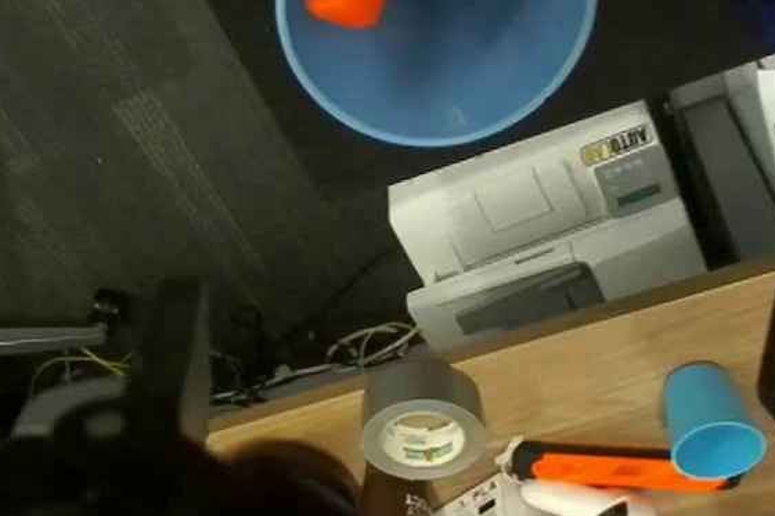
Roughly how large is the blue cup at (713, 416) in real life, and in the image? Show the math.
Actual size ≈ 10.0 cm
Edge pixels: (704, 363), (724, 478)
Size in pixels = √((724 − 704)² + (478 − 363)²) = 117 px
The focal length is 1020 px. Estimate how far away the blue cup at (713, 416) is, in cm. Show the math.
Distance = focal length × actual size ÷ size in pixels = 1020 × 10.0 ÷ 117 = 87.2 cm
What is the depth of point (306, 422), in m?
0.957
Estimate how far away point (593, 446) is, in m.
0.975
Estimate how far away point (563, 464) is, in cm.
96.5
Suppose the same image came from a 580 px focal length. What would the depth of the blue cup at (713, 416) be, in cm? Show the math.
Distance = focal length × actual size ÷ size in pixels = 580 × 10.0 ÷ 117 = 49.6 cm
